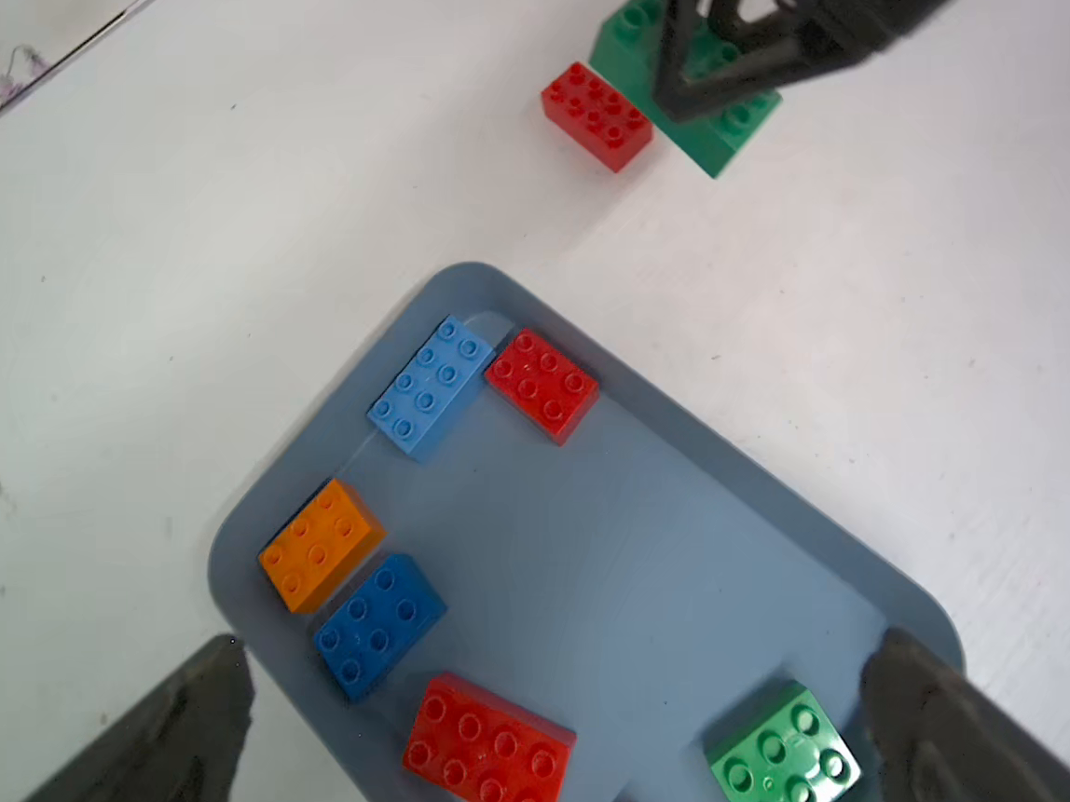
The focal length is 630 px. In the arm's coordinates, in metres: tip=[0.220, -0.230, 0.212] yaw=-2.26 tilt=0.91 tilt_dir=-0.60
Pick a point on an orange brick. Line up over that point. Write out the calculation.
Orange brick: pixel (321, 545)
Spot straight below the gripper: (617, 634)
Gap right in the picture ≈ -0.134 m
Gap up in the picture ≈ 0.036 m
Picture right, in the arm's axes = (cos(yaw), sin(yaw)) = (cos(-2.26), sin(-2.26)) = (-0.636, -0.772)
Picture up, in the arm's axes = (-sin(yaw), cos(yaw)) = (0.772, -0.636)
Move = gap right · picture right + gap up · picture up = -0.134 · (-0.636, -0.772) + 0.036 · (0.772, -0.636) = (0.113, 0.081) m
Goal = tip + move = (0.220, -0.230) + (0.113, 0.081) = (0.333, -0.149) m
Length of the move = √(0.113² + 0.081²) = 0.139 m
Lined up before moving (within 0.02 m)? 0.139 ≥ 0.02, so no
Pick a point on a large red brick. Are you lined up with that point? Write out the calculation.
Large red brick: pixel (488, 754)
Spot straight below the gripper: (617, 634)
Gap right in the picture ≈ -0.052 m
Gap up in the picture ≈ -0.040 m
Picture right, in the arm's axes = (cos(yaw), sin(yaw)) = (cos(-2.26), sin(-2.26)) = (-0.636, -0.772)
Picture up, in the arm's axes = (-sin(yaw), cos(yaw)) = (0.772, -0.636)
Move = gap right · picture right + gap up · picture up = -0.052 · (-0.636, -0.772) + (-0.040) · (0.772, -0.636) = (0.002, 0.066) m
Goal = tip + move = (0.220, -0.230) + (0.002, 0.066) = (0.222, -0.164) m
Length of the move = √(0.002² + 0.066²) = 0.066 m
Lined up (within 0.02 m)? 0.066 ≥ 0.02, so no
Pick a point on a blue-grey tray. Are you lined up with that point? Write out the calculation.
Blue-grey tray: pixel (648, 531)
Spot straight below the gripper: (617, 634)
Gap right in the picture ≈ 0.017 m
Gap up in the picture ≈ 0.041 m
Picture right, in the arm's axes = (cos(yaw), sin(yaw)) = (cos(-2.26), sin(-2.26)) = (-0.636, -0.772)
Picture up, in the arm's axes = (-sin(yaw), cos(yaw)) = (0.772, -0.636)
Move = gap right · picture right + gap up · picture up = 0.017 · (-0.636, -0.772) + 0.041 · (0.772, -0.636) = (0.021, -0.039) m
Goal = tip + move = (0.220, -0.230) + (0.021, -0.039) = (0.241, -0.269) m
Length of the move = √(0.021² + (-0.039)²) = 0.044 m
Lined up (within 0.02 m)? 0.044 ≥ 0.02, so no
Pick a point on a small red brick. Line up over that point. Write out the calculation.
Small red brick: pixel (543, 386)
Spot straight below the gripper: (617, 634)
Gap right in the picture ≈ -0.031 m
Gap up in the picture ≈ 0.104 m
Picture right, in the arm's axes = (cos(yaw), sin(yaw)) = (cos(-2.26), sin(-2.26)) = (-0.636, -0.772)
Picture up, in the arm's axes = (-sin(yaw), cos(yaw)) = (0.772, -0.636)
Move = gap right · picture right + gap up · picture up = -0.031 · (-0.636, -0.772) + 0.104 · (0.772, -0.636) = (0.100, -0.042) m
Goal = tip + move = (0.220, -0.230) + (0.100, -0.042) = (0.320, -0.272) m
Length of the move = √(0.100² + (-0.042)²) = 0.108 m
Lined up before moving (within 0.02 m)? 0.108 ≥ 0.02, so no
